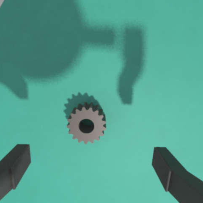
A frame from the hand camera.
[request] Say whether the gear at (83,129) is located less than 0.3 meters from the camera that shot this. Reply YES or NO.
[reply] YES.
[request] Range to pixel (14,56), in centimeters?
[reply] 15.7 centimeters.
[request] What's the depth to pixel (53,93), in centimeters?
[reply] 16.6 centimeters.
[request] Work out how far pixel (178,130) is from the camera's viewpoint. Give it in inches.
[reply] 6.9 inches.
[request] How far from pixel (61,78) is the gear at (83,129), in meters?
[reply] 0.054 meters.
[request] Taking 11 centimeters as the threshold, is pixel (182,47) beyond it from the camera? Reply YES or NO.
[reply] YES.
